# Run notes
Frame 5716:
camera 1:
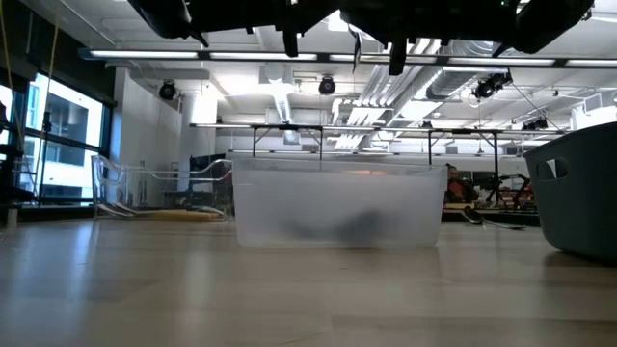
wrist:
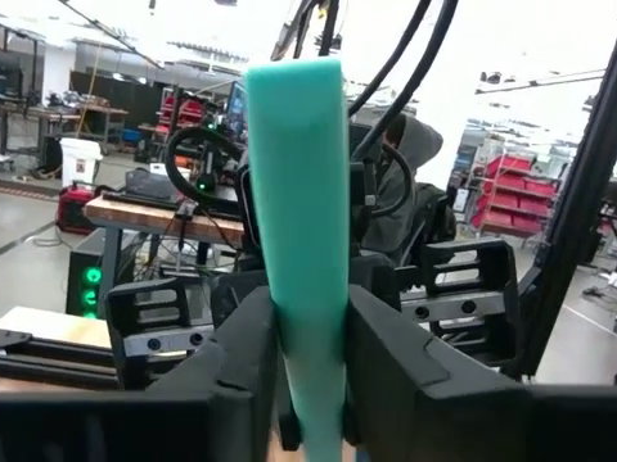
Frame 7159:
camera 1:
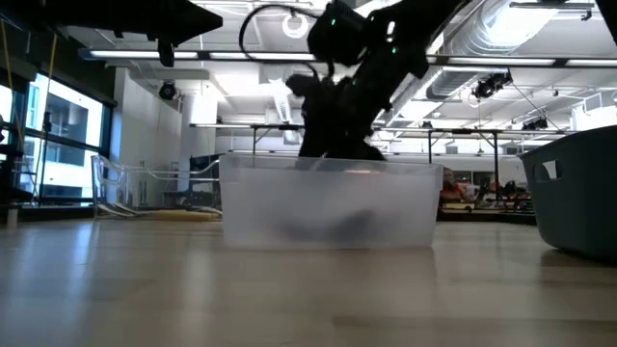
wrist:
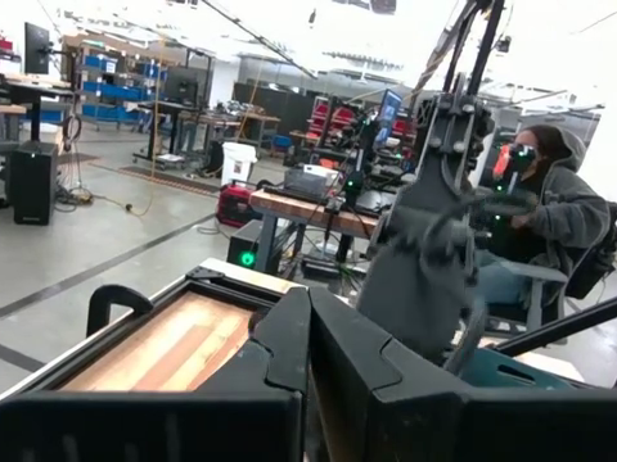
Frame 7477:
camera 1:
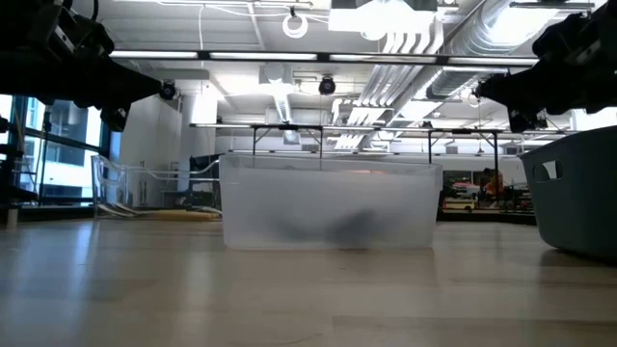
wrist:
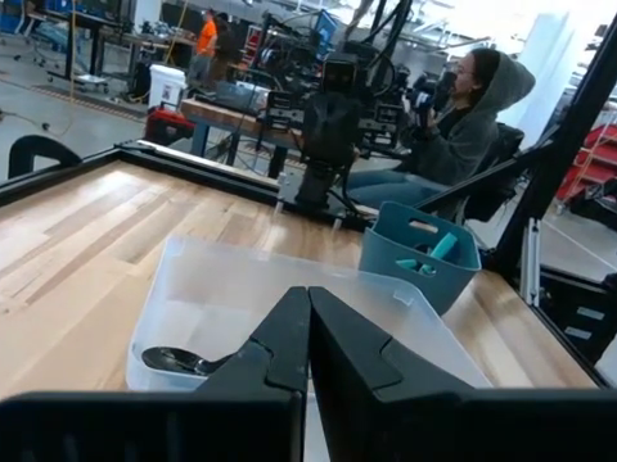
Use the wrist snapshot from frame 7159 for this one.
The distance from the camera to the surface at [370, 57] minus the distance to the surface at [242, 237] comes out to 255.9cm.
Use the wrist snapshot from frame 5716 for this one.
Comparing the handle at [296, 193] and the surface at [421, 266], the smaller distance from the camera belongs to the handle at [296, 193].
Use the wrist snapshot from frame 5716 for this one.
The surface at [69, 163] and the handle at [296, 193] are 482.0cm apart.
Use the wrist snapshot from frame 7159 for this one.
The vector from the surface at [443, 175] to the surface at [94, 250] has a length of 301.1cm.
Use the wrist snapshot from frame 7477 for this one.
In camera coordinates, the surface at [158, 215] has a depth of 57.2cm.
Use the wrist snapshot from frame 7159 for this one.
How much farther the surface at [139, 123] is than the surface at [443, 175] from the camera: 506.7cm.
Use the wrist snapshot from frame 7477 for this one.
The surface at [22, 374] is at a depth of 26.9cm.
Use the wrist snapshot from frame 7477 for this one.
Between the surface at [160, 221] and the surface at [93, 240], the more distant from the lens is the surface at [160, 221].
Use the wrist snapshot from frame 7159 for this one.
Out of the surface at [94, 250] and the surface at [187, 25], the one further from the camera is the surface at [187, 25].
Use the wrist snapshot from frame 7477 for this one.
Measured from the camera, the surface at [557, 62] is 463.8cm away.
